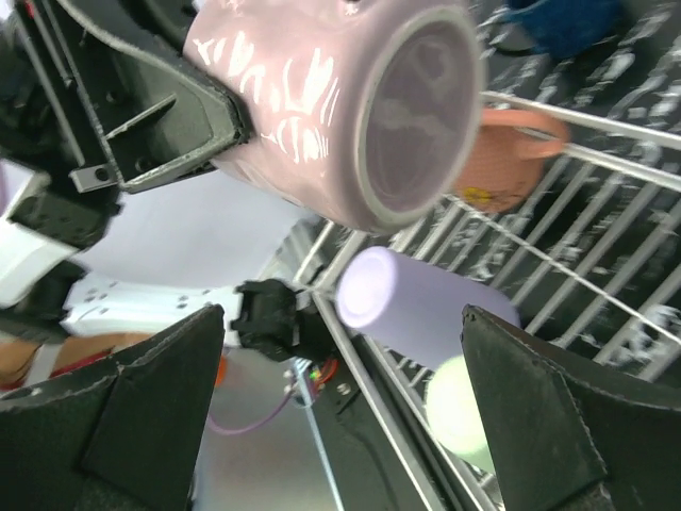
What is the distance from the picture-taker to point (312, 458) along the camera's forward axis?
0.528m

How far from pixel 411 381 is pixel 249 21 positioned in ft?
1.291

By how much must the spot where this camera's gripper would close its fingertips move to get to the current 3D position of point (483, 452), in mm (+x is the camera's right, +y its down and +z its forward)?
(71, 77, 57)

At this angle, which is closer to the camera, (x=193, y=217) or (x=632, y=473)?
(x=632, y=473)

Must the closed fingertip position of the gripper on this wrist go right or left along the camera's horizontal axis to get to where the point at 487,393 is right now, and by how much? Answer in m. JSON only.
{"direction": "right", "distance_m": 0.043}

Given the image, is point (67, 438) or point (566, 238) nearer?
point (67, 438)

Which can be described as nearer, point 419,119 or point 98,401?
point 98,401

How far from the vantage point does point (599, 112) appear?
392 millimetres

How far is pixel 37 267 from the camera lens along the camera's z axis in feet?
1.198

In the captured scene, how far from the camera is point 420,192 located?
140 mm

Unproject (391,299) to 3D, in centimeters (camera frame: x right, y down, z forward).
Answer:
(3.0, 2.5, 26.6)

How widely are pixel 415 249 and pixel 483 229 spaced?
0.098 meters

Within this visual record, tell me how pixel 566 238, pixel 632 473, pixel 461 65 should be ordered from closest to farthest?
pixel 632 473 → pixel 461 65 → pixel 566 238

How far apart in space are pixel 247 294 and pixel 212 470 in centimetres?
40.8

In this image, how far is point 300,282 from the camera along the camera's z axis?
67.6cm

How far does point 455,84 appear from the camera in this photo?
5.19 inches

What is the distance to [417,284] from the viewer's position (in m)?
0.279

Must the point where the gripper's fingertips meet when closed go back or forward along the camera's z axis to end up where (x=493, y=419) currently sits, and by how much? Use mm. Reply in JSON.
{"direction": "back", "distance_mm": 33}

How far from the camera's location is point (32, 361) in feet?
1.834

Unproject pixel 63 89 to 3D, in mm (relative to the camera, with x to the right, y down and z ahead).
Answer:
(-124, -75, 182)

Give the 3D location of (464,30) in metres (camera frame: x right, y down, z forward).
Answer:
(0.035, -0.067, 0.120)

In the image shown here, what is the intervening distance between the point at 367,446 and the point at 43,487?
0.439 metres

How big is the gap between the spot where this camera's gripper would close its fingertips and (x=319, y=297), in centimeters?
47.5

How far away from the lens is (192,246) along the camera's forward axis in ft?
2.526

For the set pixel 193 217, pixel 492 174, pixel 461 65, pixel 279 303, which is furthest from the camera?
pixel 193 217

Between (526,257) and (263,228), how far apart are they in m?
0.521

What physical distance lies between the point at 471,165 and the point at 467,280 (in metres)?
0.096
